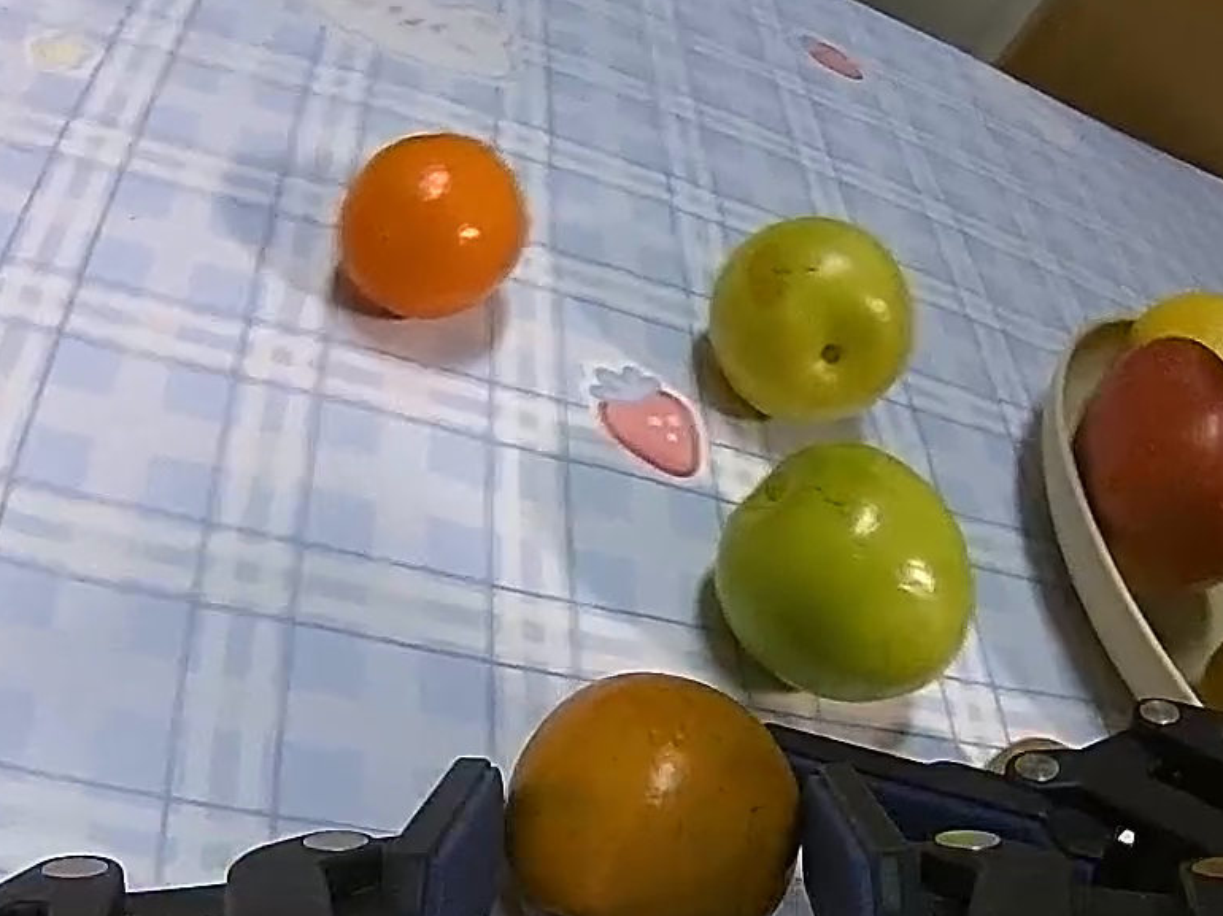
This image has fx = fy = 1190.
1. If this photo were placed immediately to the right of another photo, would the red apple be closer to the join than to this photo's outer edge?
no
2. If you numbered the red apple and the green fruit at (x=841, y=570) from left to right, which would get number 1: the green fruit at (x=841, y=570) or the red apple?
the green fruit
